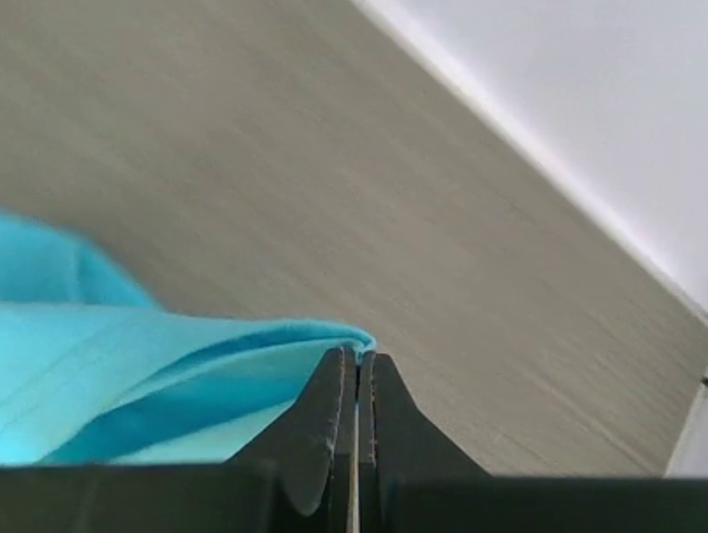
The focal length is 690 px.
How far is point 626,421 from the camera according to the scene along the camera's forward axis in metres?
0.583

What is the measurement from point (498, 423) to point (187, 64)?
34.3 centimetres

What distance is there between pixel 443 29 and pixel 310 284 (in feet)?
0.693

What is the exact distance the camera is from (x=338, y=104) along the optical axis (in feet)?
1.601

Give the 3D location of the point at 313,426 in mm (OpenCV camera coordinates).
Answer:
(-6, 23, 97)

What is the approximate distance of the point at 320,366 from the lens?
13.0 cm

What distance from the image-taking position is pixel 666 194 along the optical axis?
528 millimetres

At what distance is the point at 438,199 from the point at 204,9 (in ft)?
0.686

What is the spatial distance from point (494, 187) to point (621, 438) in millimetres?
244

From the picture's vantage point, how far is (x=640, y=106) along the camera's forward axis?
466 mm

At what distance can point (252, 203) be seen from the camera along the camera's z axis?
45.8 cm

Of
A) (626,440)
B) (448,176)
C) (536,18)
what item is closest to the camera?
(536,18)

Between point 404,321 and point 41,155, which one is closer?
point 41,155

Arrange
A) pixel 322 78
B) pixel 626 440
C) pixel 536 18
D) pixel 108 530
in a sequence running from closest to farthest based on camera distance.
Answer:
1. pixel 108 530
2. pixel 536 18
3. pixel 322 78
4. pixel 626 440

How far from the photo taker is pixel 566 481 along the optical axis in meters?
0.034

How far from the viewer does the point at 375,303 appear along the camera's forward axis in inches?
19.28

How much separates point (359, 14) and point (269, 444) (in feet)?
1.500

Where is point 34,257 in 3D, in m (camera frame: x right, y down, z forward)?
(-0.180, -0.005, 0.391)

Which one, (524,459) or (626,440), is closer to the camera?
(524,459)

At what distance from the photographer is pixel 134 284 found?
0.421m

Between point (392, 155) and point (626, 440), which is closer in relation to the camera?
point (392, 155)

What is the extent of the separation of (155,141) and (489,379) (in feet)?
0.971

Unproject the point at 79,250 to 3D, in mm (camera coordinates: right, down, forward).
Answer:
(-159, -9, 403)
